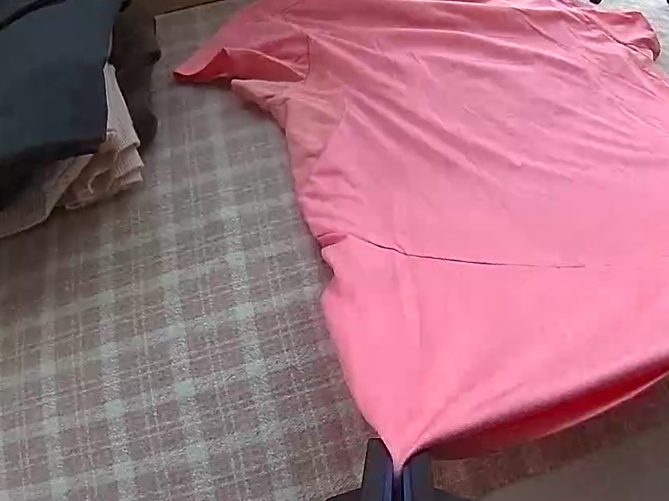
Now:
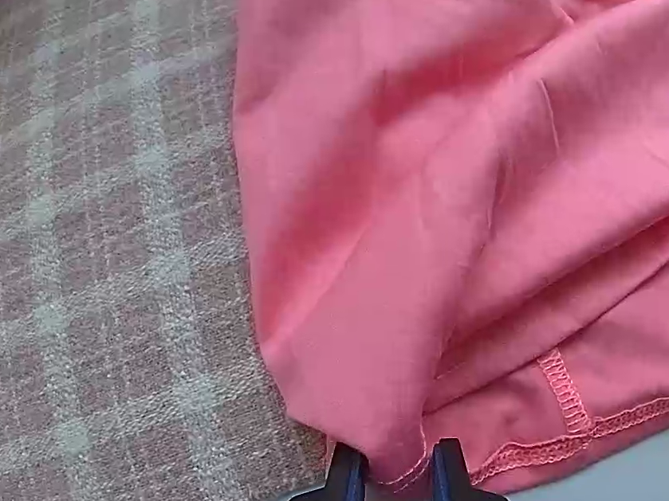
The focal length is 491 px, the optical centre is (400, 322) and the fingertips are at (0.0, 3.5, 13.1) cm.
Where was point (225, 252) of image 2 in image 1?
[289, 370]
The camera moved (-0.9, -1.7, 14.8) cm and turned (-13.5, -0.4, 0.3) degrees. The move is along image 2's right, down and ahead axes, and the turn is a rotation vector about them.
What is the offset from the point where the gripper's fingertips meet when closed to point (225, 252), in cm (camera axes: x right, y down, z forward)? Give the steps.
Match in image 1: (289, 370)
Lens distortion: too large to triangulate
Depth ≈ 15.9 cm
Right of the camera ≈ -6.0 cm
Down from the camera ≈ -2.4 cm
Offset = (right, down, depth) - fingertips = (-6.0, -2.4, 15.9) - (0.0, 3.5, 13.1) = (-6.0, -5.9, 2.8) cm
Between the fingers? no
